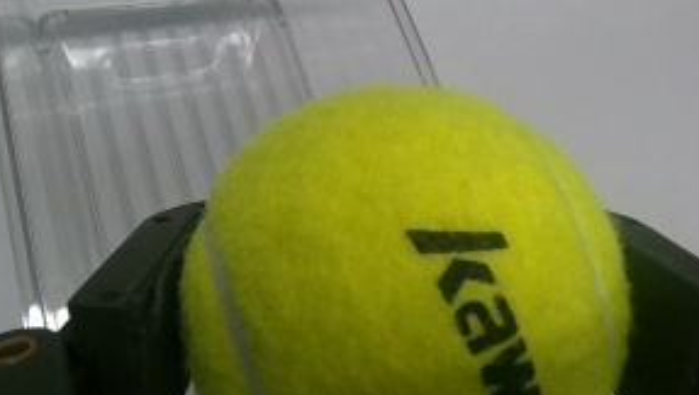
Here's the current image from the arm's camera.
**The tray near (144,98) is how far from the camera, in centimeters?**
around 19.8 cm

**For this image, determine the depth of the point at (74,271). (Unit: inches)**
around 6.7 in

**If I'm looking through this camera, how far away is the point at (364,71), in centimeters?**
around 22.8 cm

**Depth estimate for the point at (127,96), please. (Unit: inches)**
around 7.8 in

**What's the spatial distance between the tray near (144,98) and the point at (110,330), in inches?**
around 6.0 in

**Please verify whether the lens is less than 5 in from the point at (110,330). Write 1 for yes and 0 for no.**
1

